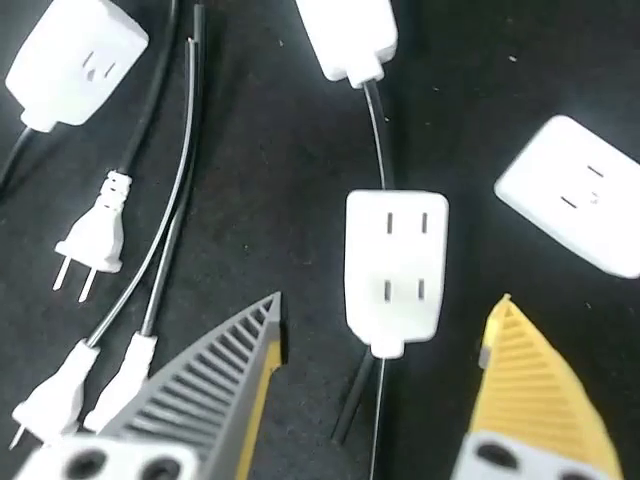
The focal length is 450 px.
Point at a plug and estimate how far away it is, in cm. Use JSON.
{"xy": [93, 239], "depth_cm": 17.6}
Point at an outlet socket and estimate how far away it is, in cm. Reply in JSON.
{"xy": [397, 251], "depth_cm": 13.7}
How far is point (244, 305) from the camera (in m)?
0.177
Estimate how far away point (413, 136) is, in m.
0.165
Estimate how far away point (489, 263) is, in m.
0.161
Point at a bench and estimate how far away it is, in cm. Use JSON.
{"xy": [251, 180], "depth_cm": 17.6}
